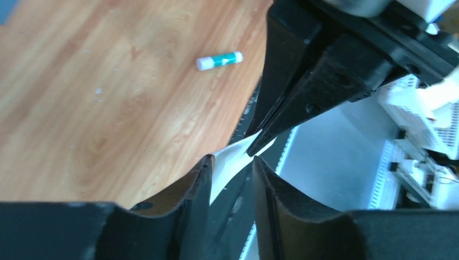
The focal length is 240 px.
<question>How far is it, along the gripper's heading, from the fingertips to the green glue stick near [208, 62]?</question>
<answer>~24.9 cm.</answer>
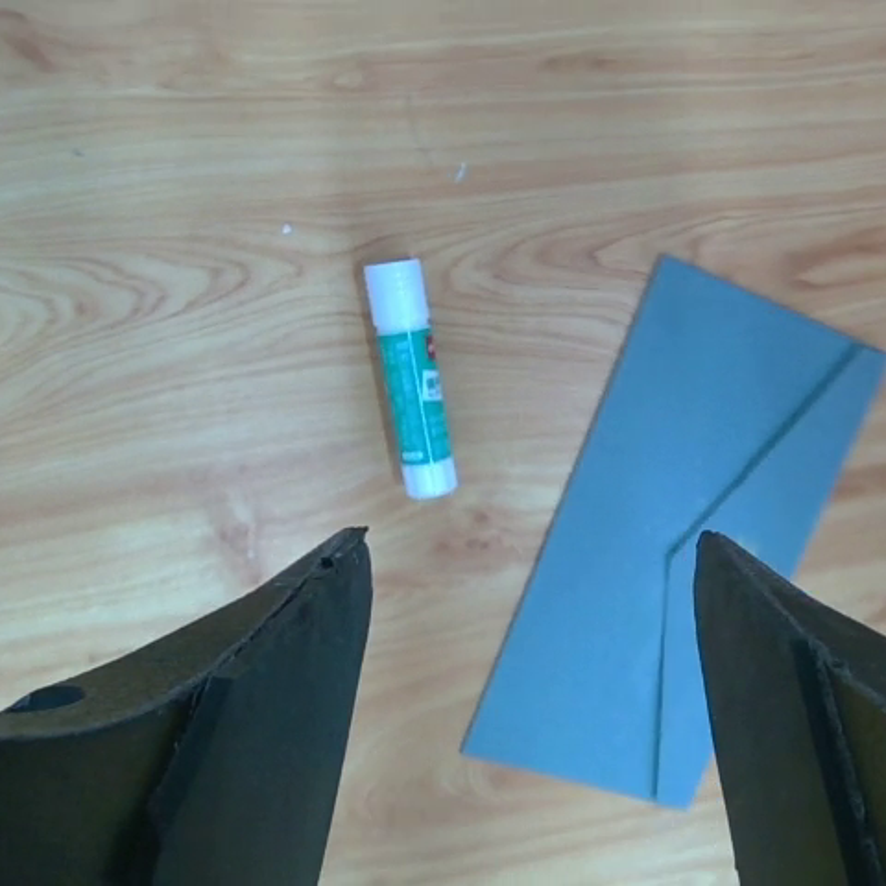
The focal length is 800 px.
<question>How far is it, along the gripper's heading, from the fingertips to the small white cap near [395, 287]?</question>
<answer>~13.4 cm.</answer>
